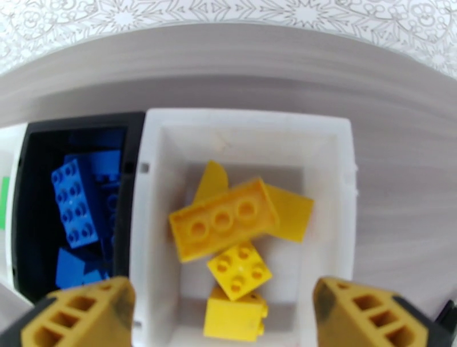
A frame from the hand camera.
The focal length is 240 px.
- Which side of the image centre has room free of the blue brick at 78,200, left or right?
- Right.
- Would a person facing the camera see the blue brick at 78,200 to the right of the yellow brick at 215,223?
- Yes.
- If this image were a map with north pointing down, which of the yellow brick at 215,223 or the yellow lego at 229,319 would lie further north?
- The yellow lego.
